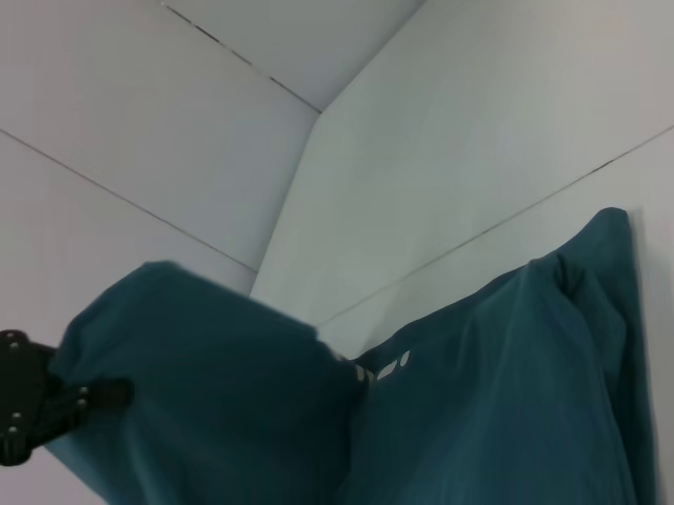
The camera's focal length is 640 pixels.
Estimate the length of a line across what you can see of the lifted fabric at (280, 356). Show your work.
True span ≈ 35.1 cm
Edge pixels: (54, 356), (645, 356)
Apparent span = 645 - 54 = 591 px
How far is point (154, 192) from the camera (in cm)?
103.9
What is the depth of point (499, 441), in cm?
35.6
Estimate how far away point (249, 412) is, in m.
0.466
